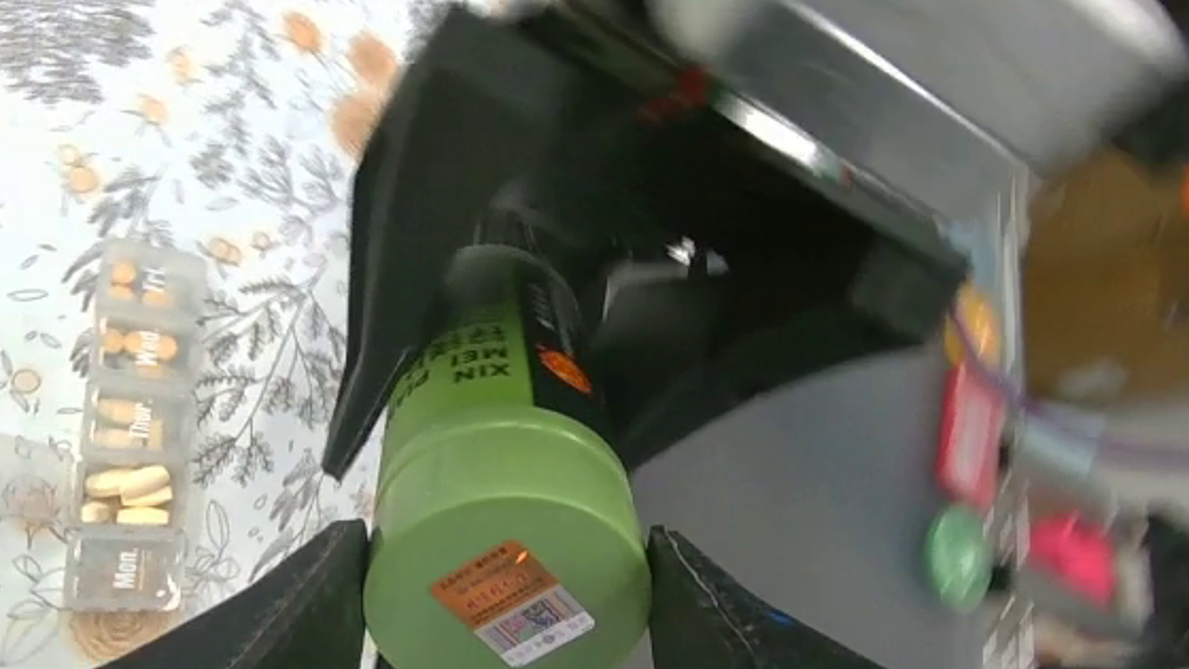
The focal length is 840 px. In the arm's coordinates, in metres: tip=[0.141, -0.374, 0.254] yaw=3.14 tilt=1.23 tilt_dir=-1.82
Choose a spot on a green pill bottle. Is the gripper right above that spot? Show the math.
Green pill bottle: pixel (506, 587)
Where the gripper would land: (508, 545)
Error right in the image ≈ -0.004 m
Error up in the image ≈ -0.008 m
Image right, in the arm's axes = (cos(yaw), sin(yaw)) = (cos(3.14), sin(3.14)) = (-1.000, 0.002)
Image up, in the arm's axes = (-sin(yaw), cos(yaw)) = (-0.002, -1.000)
Move = error right * image right + error up * image up = -0.004 * (-1.000, 0.002) + (-0.008) * (-0.002, -1.000) = (0.004, 0.008) m
Goal = tip + move = (0.141, -0.374) + (0.004, 0.008) = (0.145, -0.366) m
Distance to move = sqrt(0.004^2 + 0.008^2) = 0.009 m
Lined up (within 0.02 m)? 0.009 < 0.02, so yes
